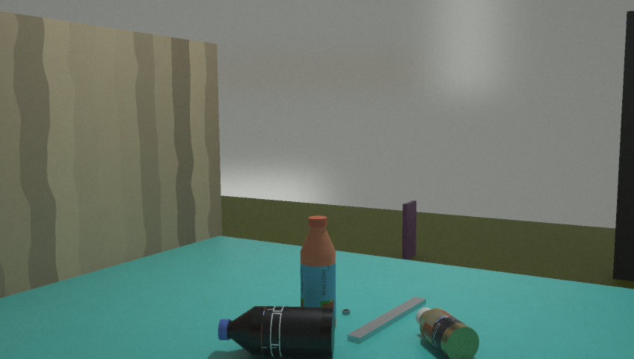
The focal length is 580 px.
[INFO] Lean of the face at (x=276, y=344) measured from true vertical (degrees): 10
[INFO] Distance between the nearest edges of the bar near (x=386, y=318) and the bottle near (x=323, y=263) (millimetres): 42
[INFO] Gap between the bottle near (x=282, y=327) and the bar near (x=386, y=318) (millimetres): 35
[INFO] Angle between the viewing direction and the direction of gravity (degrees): 83
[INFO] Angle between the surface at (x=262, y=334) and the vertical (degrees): 12
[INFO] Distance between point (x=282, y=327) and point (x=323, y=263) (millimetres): 141
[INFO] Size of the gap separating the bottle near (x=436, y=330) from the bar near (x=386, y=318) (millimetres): 52
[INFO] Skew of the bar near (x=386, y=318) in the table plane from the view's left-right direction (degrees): 53
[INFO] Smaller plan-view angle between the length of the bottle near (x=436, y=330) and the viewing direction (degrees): 16
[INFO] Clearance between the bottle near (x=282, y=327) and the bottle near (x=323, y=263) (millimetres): 51
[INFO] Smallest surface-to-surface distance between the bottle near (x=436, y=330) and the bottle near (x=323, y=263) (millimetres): 128
